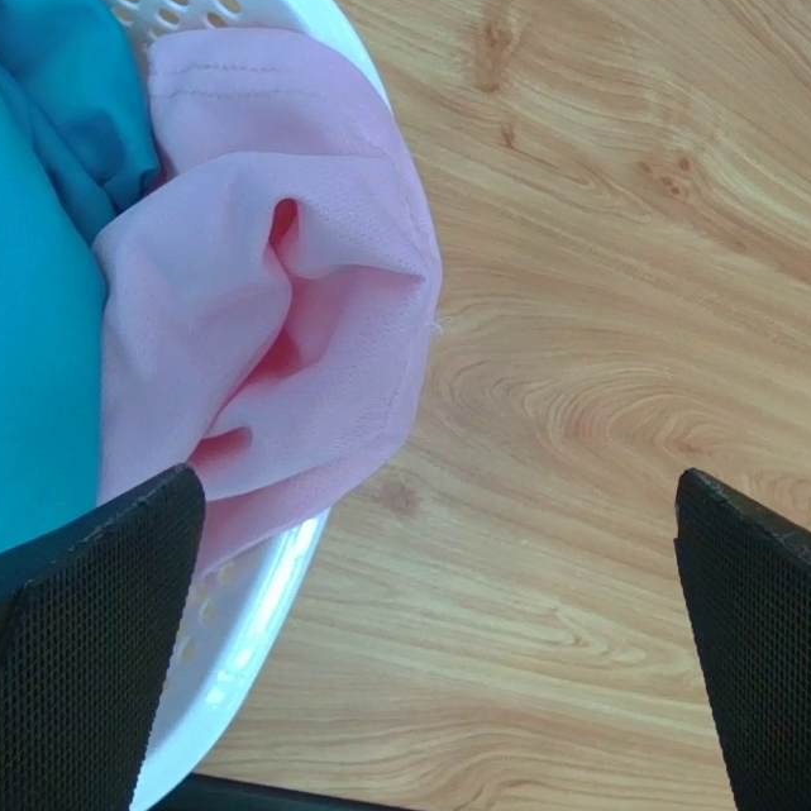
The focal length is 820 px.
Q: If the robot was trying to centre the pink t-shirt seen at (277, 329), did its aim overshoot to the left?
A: no
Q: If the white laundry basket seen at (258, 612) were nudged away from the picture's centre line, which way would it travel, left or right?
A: left
